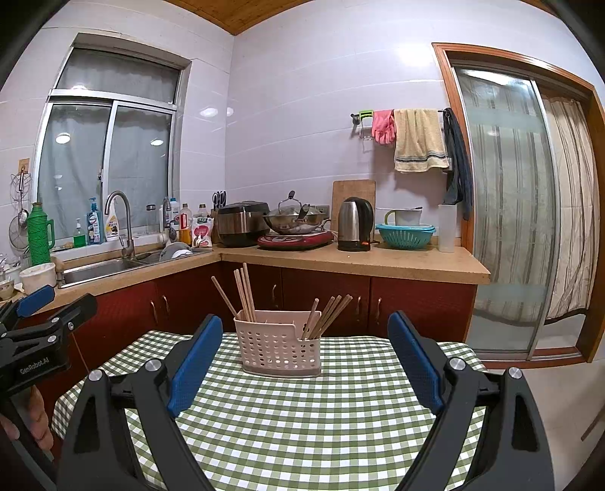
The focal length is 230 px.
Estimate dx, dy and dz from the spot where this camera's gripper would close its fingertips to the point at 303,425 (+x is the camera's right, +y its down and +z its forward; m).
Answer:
(-0.003, 0.268, 0.205)

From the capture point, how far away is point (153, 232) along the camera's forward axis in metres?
1.311

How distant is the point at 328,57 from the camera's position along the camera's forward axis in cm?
116.7

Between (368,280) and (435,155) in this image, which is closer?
(368,280)

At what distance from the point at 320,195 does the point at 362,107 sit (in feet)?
2.028

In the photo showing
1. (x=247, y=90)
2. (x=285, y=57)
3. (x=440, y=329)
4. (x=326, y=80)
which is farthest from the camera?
(x=247, y=90)

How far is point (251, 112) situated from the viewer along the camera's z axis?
5.049ft

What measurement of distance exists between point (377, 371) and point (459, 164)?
3.336 feet

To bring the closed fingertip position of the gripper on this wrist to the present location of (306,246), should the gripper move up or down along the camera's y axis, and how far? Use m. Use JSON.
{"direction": "up", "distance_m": 0.074}

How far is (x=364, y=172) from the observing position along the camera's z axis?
1237 mm

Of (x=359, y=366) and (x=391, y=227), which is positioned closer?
(x=359, y=366)

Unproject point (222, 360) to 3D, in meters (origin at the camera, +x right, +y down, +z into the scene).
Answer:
(-0.213, 0.274, 0.532)

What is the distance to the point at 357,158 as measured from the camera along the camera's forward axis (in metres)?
1.242

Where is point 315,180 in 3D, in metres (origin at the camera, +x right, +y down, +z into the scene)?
(0.071, -0.463, 1.391)

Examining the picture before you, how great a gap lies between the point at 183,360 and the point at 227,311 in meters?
1.136

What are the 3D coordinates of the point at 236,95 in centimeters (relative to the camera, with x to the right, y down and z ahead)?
(-58.7, -137.1, 158.7)

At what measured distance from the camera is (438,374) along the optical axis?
0.223 ft

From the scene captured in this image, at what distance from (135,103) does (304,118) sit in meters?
1.227

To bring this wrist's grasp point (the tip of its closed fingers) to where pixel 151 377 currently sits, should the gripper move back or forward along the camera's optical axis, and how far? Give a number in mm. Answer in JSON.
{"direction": "back", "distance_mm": 67}

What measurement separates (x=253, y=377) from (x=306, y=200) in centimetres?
116.0

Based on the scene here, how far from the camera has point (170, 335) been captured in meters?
0.632

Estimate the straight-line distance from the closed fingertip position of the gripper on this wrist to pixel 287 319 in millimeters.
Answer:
400

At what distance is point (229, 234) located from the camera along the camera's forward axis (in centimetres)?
117.8

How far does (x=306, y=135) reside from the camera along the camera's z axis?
136.6cm

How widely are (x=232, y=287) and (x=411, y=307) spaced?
2.641ft

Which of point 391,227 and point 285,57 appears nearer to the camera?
point 391,227

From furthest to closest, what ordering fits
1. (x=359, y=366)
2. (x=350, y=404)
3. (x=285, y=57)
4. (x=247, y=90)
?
(x=247, y=90), (x=285, y=57), (x=359, y=366), (x=350, y=404)
